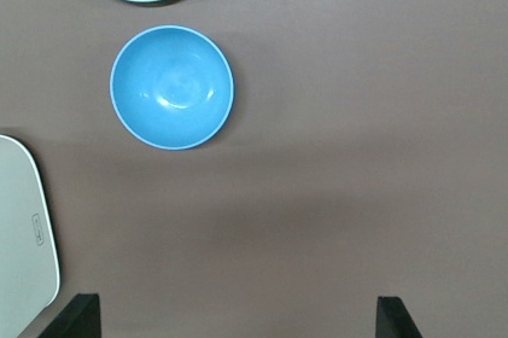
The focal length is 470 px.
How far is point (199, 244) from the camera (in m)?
0.596
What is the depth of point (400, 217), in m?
0.585
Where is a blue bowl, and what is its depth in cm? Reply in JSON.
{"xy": [171, 76], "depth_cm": 54.8}
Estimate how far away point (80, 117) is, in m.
0.570
